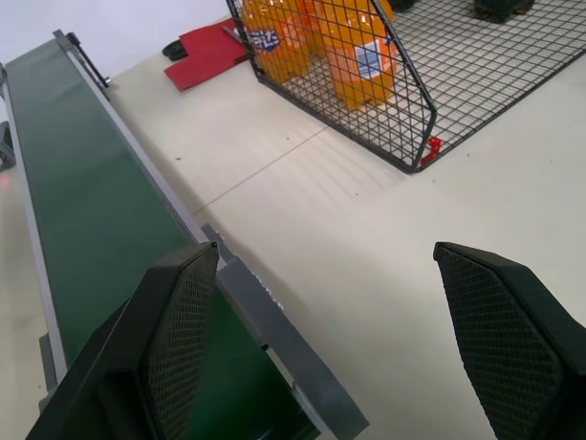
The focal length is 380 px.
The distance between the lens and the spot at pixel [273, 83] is 412 mm.
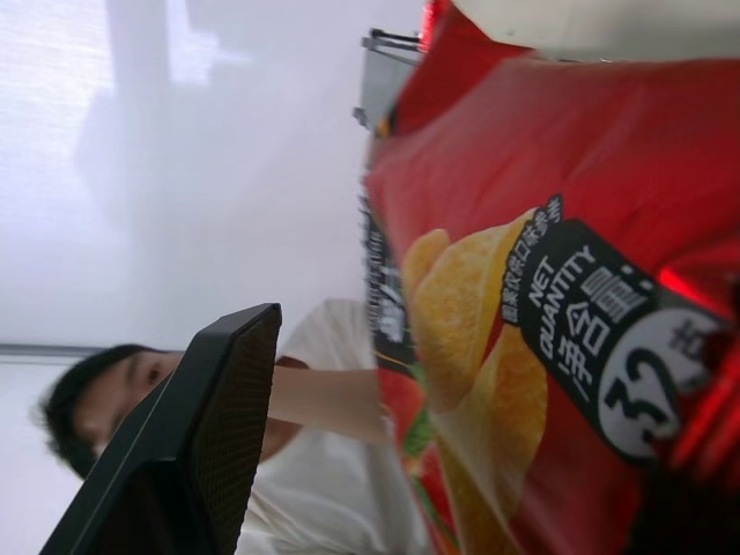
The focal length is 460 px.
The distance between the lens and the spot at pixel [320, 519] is 638 mm.
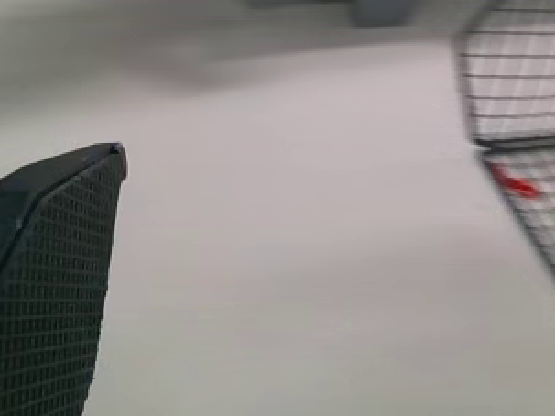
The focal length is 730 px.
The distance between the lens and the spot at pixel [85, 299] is 88 mm.
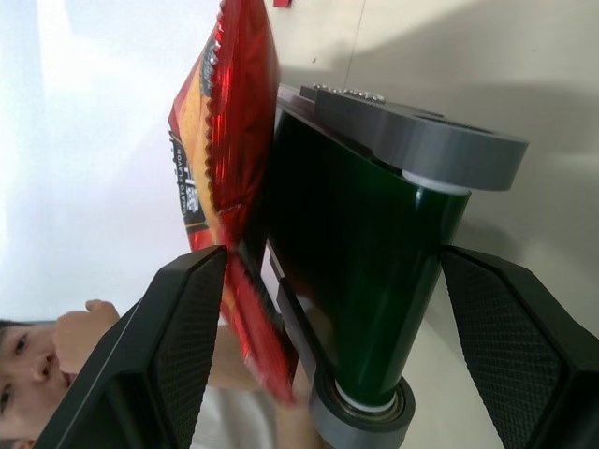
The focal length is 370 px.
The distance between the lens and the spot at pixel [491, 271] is 78 mm.
